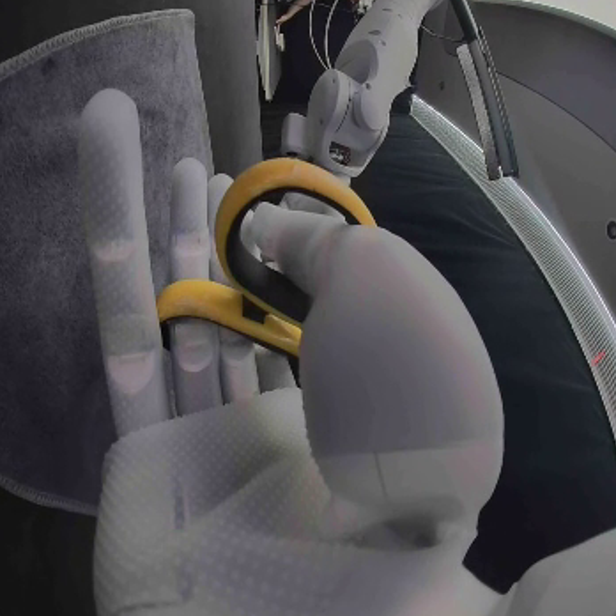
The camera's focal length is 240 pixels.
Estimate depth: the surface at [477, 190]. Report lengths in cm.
139.7 centimeters

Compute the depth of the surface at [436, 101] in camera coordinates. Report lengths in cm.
167.5 centimeters

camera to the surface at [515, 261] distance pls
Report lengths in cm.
108.8 centimeters

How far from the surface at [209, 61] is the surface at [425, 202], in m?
1.422 meters

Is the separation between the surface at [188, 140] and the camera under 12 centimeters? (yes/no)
no

